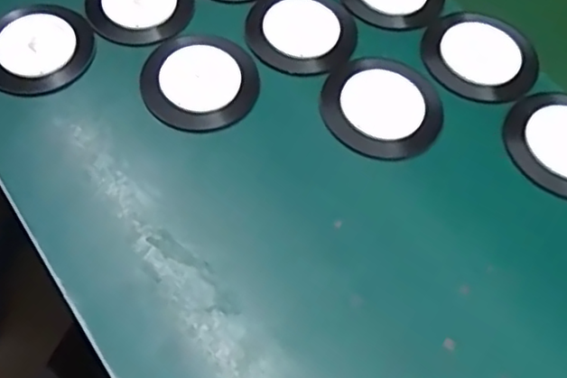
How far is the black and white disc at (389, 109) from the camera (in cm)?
52.4
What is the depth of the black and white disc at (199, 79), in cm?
53.5
